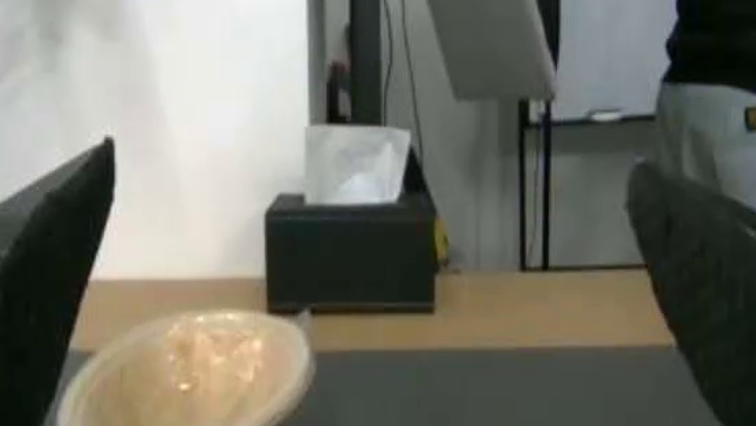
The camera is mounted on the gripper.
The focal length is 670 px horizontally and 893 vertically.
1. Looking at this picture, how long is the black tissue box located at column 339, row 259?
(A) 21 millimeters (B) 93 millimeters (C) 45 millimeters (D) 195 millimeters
D
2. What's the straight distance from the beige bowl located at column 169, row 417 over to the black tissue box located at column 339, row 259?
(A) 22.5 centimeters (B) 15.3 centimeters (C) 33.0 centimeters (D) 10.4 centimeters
C
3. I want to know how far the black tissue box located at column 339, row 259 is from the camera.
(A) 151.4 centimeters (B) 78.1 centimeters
B
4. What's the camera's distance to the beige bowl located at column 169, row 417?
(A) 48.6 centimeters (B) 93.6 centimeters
A
